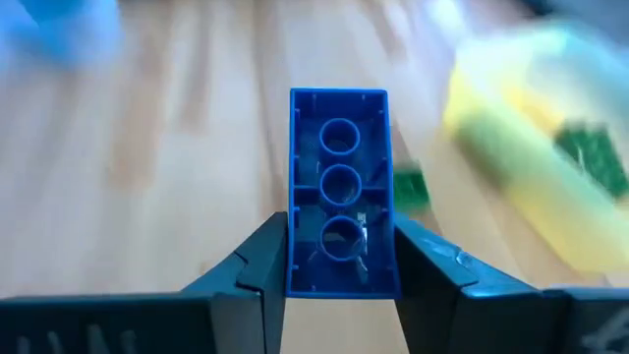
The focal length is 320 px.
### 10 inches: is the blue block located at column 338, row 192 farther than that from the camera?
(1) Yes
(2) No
(2)

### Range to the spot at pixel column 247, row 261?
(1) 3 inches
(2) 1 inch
(1)

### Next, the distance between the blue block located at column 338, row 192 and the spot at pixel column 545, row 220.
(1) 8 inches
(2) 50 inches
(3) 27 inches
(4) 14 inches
(1)

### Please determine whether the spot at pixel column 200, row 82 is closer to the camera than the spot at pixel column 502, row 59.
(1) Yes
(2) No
(2)

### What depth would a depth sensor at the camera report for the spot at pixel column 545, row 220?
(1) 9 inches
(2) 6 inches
(1)

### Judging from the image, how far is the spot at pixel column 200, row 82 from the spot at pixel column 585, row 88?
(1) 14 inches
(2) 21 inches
(1)

